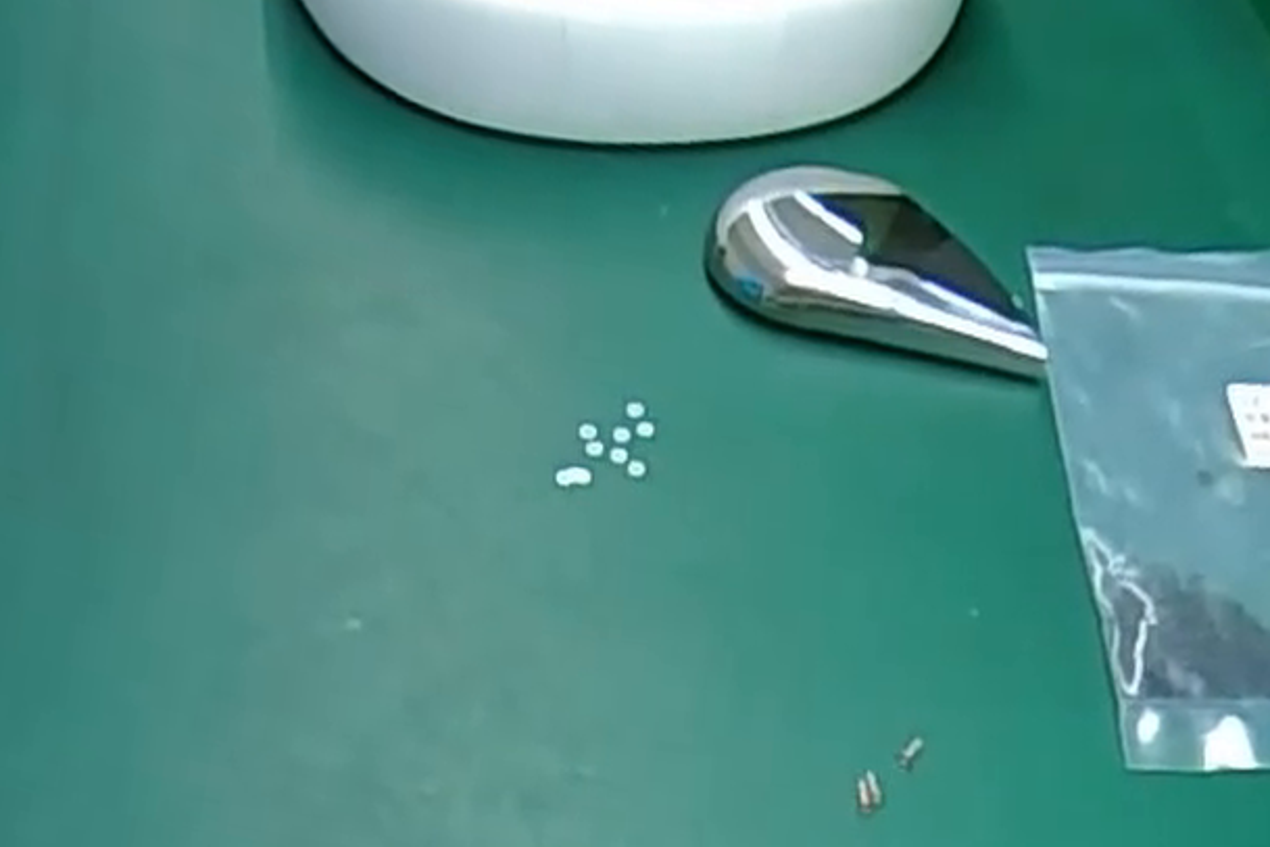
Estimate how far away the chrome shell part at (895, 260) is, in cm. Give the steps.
Opposite edges: (704, 262), (1039, 332)
Physical size: about 8.1 cm
Apparent size = sqrt((1039 - 704)^2 + (332 - 262)^2) = 342 px
Focal length: about 1610 px
Distance = focal length * physical size / apparent size = 1610 * 8.1 / 342 = 38.1 cm
